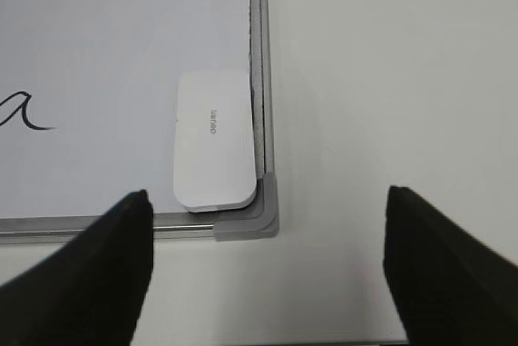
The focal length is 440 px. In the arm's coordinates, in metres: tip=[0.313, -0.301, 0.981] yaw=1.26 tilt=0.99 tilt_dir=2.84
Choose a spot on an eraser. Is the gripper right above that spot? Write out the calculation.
Eraser: at (214, 142)
Where the gripper would land: (265, 321)
Offset right in the picture ≈ -0.034 m
Offset up in the picture ≈ 0.113 m
Picture right, in the arm's axes = (cos(yaw), sin(yaw)) = (cos(1.26), sin(1.26)) = (0.306, 0.952)
Picture up, in the arm's axes = (-sin(yaw), cos(yaw)) = (-0.952, 0.306)
Move = offset right × picture right + offset up × picture up = -0.034 × (0.306, 0.952) + 0.113 × (-0.952, 0.306) = (-0.118, 0.002) m
Target = tip + move = (0.313, -0.301) + (-0.118, 0.002) = (0.195, -0.299) m
Distance to move = √((-0.118)² + 0.002²) = 0.118 m
Lined up (within 0.02 m)? 0.118 ≥ 0.02, so no
